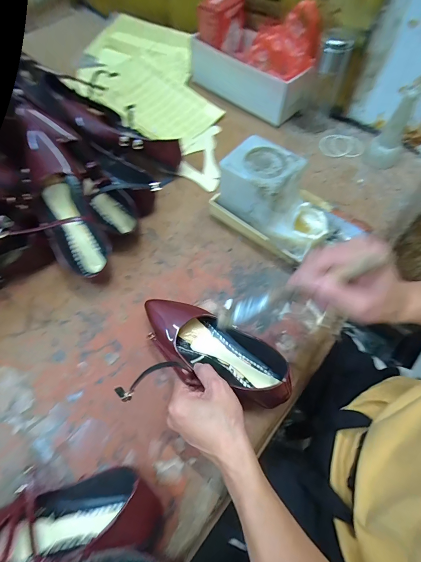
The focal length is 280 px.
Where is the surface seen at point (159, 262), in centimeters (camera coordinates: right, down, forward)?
(-9.1, -3.3, 51.9)

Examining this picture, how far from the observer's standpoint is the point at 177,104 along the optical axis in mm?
675

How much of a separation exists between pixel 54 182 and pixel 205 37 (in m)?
0.494

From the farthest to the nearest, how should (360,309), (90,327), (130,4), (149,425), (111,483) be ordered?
(130,4), (90,327), (149,425), (111,483), (360,309)

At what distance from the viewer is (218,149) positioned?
0.677m

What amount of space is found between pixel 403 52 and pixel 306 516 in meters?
0.801

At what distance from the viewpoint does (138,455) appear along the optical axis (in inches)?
14.78

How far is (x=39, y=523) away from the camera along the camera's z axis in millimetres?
324

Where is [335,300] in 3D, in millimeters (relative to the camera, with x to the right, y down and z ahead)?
(119, 19, 267)

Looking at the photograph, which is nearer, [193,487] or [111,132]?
[193,487]

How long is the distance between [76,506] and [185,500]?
0.129 metres

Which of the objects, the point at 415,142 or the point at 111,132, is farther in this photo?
the point at 415,142

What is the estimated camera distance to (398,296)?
27.4 centimetres

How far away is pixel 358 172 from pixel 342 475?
0.569 metres

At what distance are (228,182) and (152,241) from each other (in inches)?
6.99

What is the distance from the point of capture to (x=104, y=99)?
28.98 inches

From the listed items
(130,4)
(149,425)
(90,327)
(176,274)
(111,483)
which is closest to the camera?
(111,483)

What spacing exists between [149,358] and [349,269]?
0.308 metres

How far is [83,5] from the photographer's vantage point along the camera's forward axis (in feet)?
3.368

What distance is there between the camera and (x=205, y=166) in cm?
63.4

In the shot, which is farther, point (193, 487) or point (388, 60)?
point (388, 60)

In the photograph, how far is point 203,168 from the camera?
0.633 m

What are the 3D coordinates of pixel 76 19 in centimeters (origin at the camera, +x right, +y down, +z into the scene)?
(-40.3, -78.7, 88.8)
